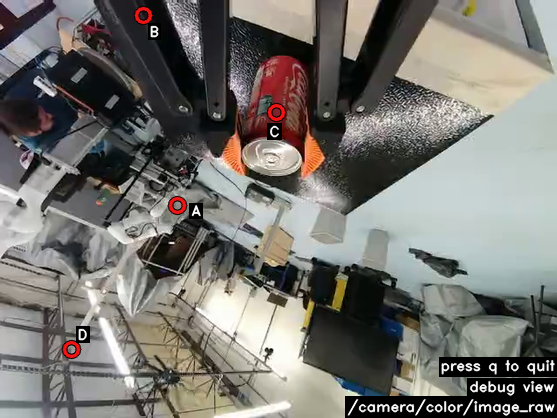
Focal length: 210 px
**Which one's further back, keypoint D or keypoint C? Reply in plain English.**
Keypoint D lies farther out.

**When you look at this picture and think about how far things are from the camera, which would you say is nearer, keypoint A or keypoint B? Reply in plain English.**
Keypoint B is nearer the lens.

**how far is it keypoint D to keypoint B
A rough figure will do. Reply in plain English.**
That's roughly 26 feet.

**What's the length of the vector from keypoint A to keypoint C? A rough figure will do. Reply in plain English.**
Straight line: 10 feet.

